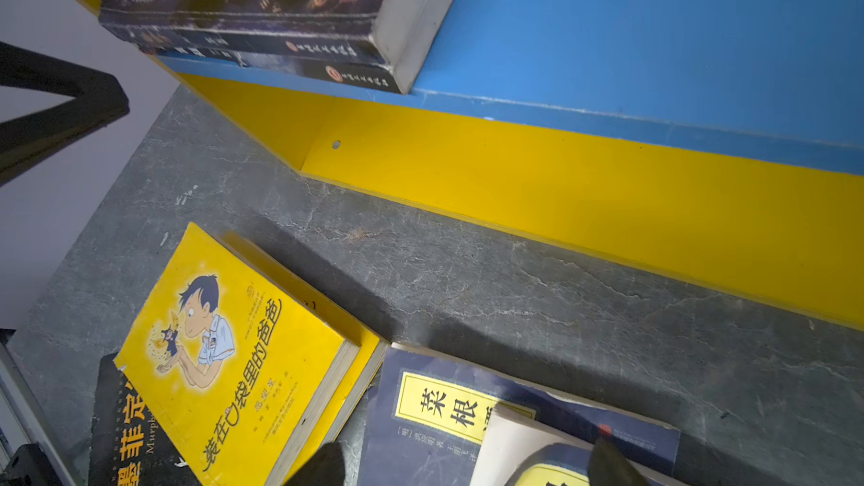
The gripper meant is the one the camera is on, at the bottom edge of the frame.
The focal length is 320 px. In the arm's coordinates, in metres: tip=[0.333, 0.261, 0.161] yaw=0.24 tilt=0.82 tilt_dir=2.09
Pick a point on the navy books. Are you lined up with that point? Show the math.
Navy books: at (429, 447)
Going straight down, the gripper lands at: (509, 426)
Gap right in the picture ≈ -0.059 m
Gap up in the picture ≈ -0.017 m
Picture right, in the arm's axes = (cos(yaw), sin(yaw)) = (cos(0.24), sin(0.24)) = (0.971, 0.238)
Picture up, in the arm's axes = (-sin(yaw), cos(yaw)) = (-0.238, 0.971)
Move = gap right × picture right + gap up × picture up = -0.059 × (0.971, 0.238) + (-0.017) × (-0.238, 0.971) = (-0.053, -0.031) m
Target = tip + move = (0.333, 0.261) + (-0.053, -0.031) = (0.280, 0.230) m
Length of the move = √((-0.053)² + (-0.031)²) = 0.061 m
Lined up (within 0.02 m)? 0.061 ≥ 0.02, so no
